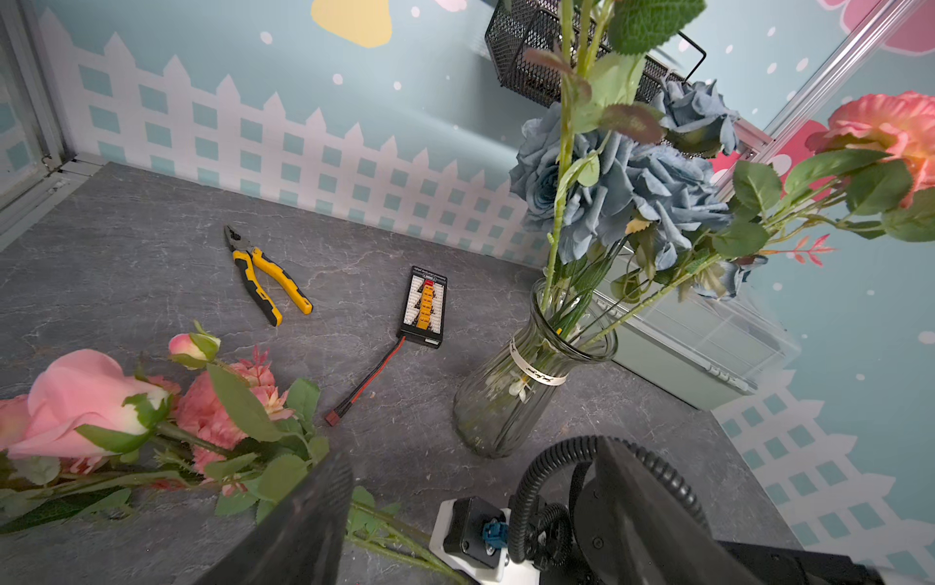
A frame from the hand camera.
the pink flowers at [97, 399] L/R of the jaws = left
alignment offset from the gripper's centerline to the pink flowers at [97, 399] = left by 0.262 m, then down by 0.082 m
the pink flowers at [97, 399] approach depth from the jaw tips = 0.107 m
